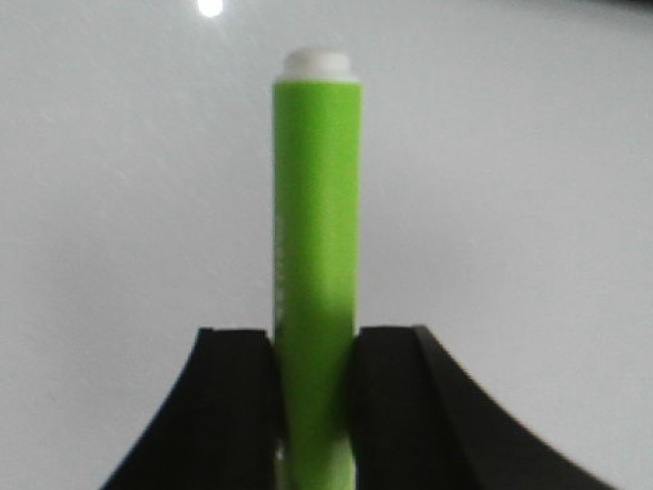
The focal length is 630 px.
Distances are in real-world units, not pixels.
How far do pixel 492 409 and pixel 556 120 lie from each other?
164mm

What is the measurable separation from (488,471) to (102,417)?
0.543 feet

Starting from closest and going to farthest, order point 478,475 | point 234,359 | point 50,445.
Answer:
point 478,475 → point 234,359 → point 50,445

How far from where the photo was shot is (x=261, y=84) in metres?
0.23

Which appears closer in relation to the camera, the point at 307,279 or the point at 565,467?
the point at 565,467

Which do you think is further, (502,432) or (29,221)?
(29,221)

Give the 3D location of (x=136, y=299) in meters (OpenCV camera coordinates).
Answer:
(-0.065, 0.019, 0.215)

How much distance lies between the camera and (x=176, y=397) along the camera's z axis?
0.298 feet

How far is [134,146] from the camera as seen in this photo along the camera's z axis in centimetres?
22.2

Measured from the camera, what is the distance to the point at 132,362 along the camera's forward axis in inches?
8.38

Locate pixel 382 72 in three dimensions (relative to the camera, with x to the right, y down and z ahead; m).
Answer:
(0.020, -0.062, 0.227)

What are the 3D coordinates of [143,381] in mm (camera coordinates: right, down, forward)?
(-60, 45, 212)

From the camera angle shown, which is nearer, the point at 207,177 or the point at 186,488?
the point at 186,488

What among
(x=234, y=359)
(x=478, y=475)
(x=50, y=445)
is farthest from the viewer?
(x=50, y=445)

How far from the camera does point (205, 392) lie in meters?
0.09

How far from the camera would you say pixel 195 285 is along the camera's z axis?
21.6 centimetres

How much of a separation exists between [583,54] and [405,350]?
169 mm

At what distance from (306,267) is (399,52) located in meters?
0.15

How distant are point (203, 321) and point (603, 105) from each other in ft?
0.52

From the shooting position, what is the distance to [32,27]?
0.23 m

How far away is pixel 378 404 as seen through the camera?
0.09 m

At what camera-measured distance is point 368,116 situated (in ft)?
0.74

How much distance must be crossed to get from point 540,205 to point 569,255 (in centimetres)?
1.9
